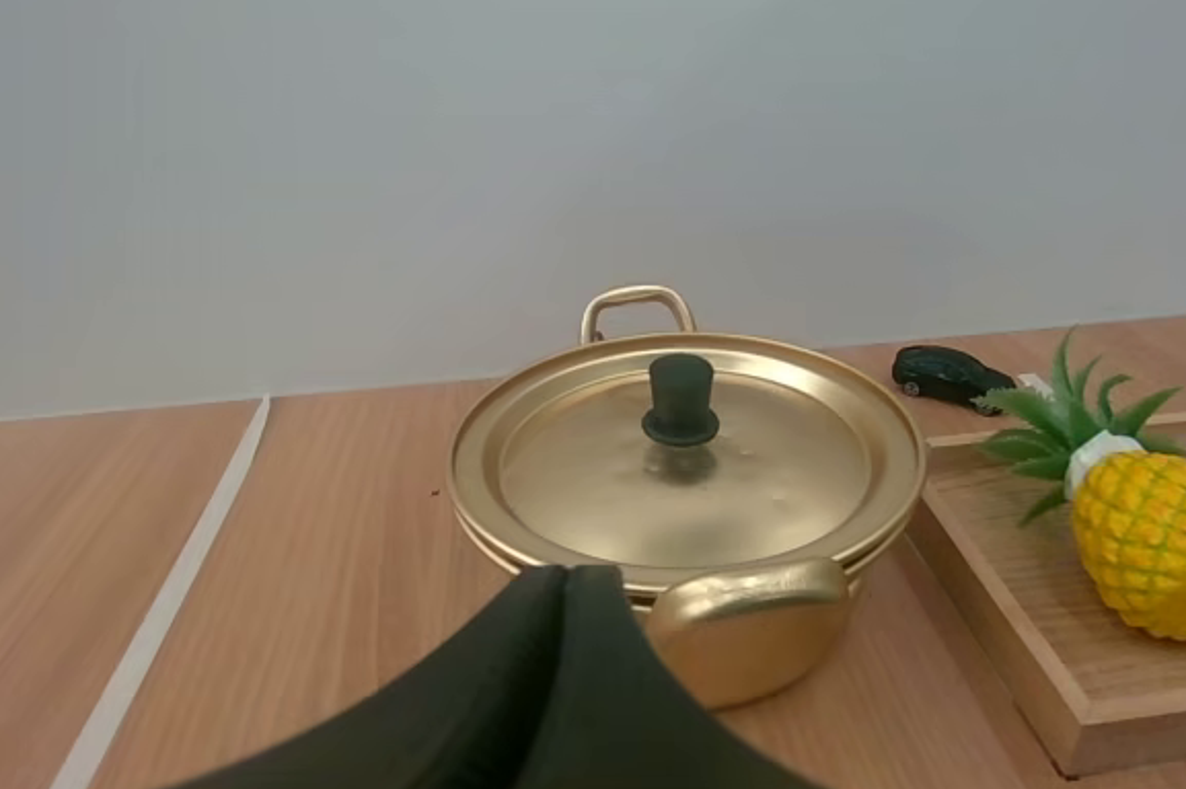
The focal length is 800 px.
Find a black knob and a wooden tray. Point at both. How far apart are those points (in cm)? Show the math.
Black knob: pixel (679, 420), depth ≈ 28.2 cm
Wooden tray: pixel (1115, 697), depth ≈ 26.5 cm
Difference in the image plane ≈ 17.3 cm
Depth difference = 28.2 − 26.5 = 1.7 cm
Total distance = √(difference in the image plane² + depth difference²) = √(17.3² + 1.7²) = 17.4 cm
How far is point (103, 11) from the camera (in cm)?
37.3
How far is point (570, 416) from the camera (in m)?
0.318
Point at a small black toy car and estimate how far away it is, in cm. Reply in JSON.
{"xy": [925, 370], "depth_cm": 45.2}
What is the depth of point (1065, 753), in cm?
24.8
